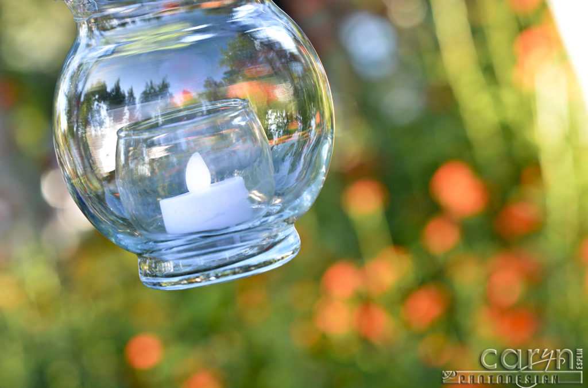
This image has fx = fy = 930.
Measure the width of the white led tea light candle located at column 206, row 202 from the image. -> Approx. 3.6 cm
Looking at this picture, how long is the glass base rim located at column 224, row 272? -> Approx. 6.8 cm
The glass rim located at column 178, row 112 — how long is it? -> Approx. 5.7 cm
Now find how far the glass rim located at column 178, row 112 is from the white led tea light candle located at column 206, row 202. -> Approx. 4.6 cm
